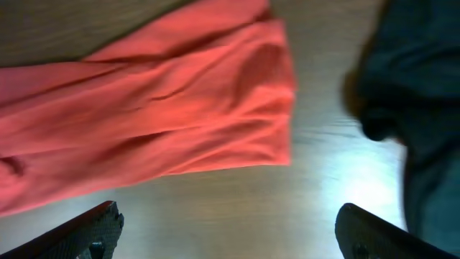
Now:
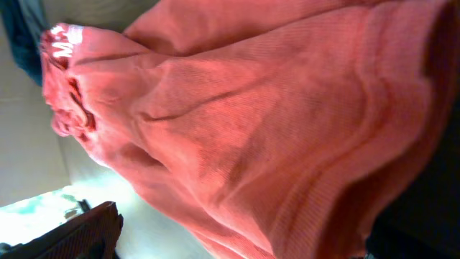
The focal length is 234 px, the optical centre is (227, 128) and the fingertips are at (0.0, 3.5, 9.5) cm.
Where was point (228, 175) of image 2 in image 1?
[232, 95]
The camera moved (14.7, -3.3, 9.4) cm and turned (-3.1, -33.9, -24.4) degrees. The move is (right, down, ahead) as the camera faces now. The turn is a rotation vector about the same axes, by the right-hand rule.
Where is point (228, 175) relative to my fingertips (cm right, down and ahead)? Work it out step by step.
Match in image 1: (232, 95)
Lens distortion: small
With the camera's turn undone = (232, 95) rotated by (3.1, 33.9, 24.4) degrees = (409, 114)
Parallax in x = 409 − 228 = 181 px
Pixels from centre = 409 − 227 = 182 px
Depth = (focal length × move right − pixels from centre × move ahead) / parallax = (234 × 14.7 − 182 × 9.4) / 181 = (3439.8 − 1710.8) / 181 = 1729 / 181 = 9.6 cm
Right of the camera = (x − centre x) × depth / focal length = (228 − 227) × 9.6 / 234 = 0.0 cm
Down from the camera = (y − centre y) × depth / focal length = (175 − 128) × 9.6 / 234 = 1.9 cm
From the fingertips = (right, down, depth) − fingertips = (0.0, 1.9, 9.6) − (0.0, 3.5, 9.5) = (0.0, -1.6, 0.1) cm
If I closed now, would that point be between the fingertips? maybe
